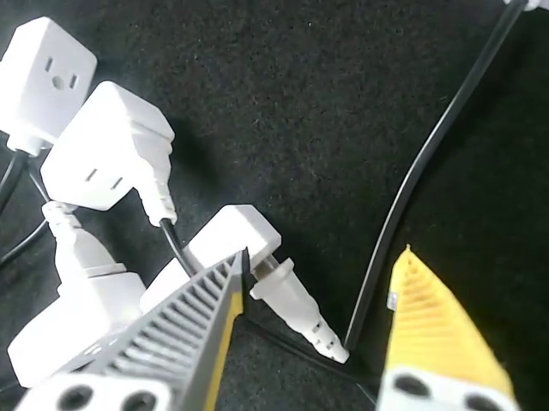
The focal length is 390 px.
> Along the viewing direction, how far away is the surface at <346, 119> in inches? Number only.
6.0
> Along the viewing direction, how far away is the surface at <475, 189> in inches? Number only.
5.4
> Along the viewing direction, how far away is the surface at <118, 218> in inches? Number only.
6.6
> Along the viewing direction, how far away is the surface at <338, 236> in inches? Number only.
5.7
> Along the viewing direction, how far away is the surface at <118, 65> in inches? Number only.
7.1
